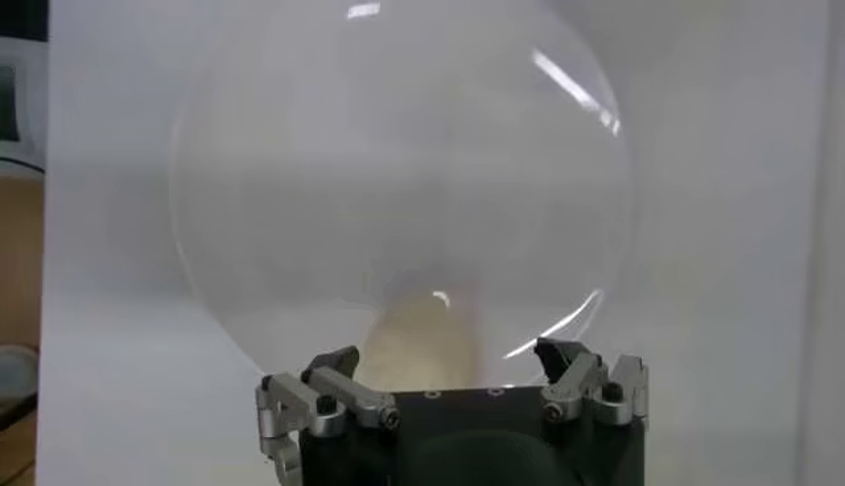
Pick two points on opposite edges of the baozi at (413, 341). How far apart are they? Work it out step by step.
Real span ≈ 8.5 cm
Edges: (362, 343), (477, 339)
Apparent span = sqrt((477 - 362)^2 + (343 - 339)^2) = 115 px
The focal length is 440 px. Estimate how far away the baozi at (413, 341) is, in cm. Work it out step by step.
Distance from the camera = focal length * real span / apparent span = 440 * 8.5 / 115 = 32.5 cm
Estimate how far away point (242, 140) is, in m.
0.287
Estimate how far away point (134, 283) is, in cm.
28.6
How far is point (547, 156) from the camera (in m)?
0.328
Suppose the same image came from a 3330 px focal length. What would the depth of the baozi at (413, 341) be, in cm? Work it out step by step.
Distance from the camera = focal length * real span / apparent span = 3330 * 8.5 / 115 = 246.1 cm
